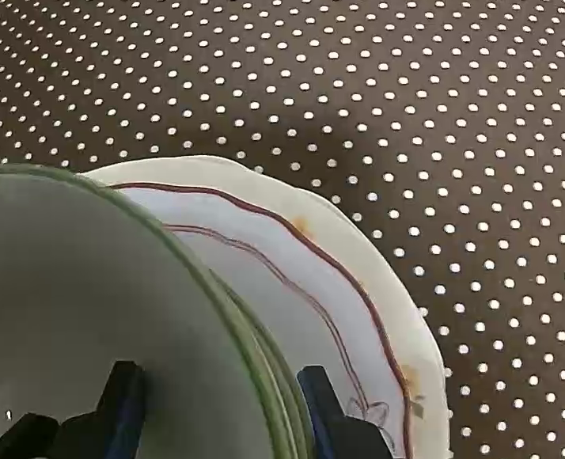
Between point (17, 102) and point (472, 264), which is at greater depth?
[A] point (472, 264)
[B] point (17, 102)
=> B
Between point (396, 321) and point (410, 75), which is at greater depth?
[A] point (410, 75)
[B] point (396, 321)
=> A
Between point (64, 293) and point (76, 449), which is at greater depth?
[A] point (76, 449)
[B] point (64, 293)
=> B
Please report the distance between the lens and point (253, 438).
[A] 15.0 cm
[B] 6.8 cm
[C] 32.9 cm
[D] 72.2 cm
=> B
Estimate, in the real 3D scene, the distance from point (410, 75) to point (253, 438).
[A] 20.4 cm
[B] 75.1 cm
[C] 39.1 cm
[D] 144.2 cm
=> A
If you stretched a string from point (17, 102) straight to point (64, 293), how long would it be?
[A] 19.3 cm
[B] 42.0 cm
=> A
